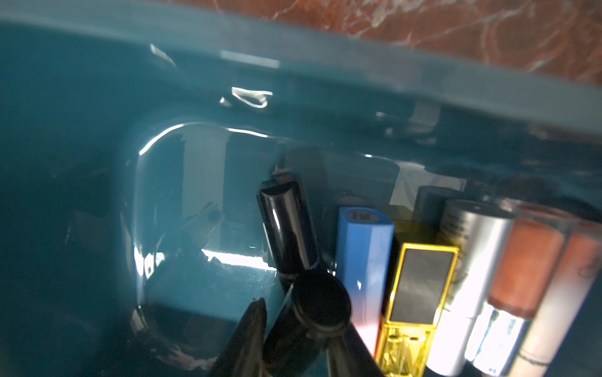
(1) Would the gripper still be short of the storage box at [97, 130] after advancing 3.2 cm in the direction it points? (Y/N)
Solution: N
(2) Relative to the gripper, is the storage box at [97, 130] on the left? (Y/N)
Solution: Y
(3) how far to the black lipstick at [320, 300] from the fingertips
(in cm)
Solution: 3.3
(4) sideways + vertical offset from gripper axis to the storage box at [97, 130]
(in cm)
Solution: 7.3 left, 7.1 up
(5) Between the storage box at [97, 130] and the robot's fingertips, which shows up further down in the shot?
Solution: the robot's fingertips
